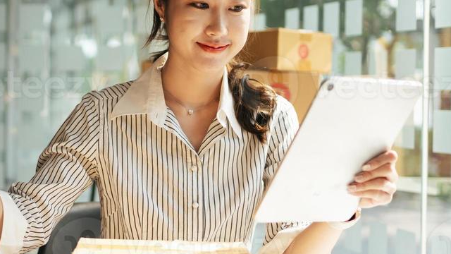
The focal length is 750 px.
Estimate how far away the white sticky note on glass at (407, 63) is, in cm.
271.1
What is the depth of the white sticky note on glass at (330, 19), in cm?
314.5
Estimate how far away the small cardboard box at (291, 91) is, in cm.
275.0
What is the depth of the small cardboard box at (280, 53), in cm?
277.5
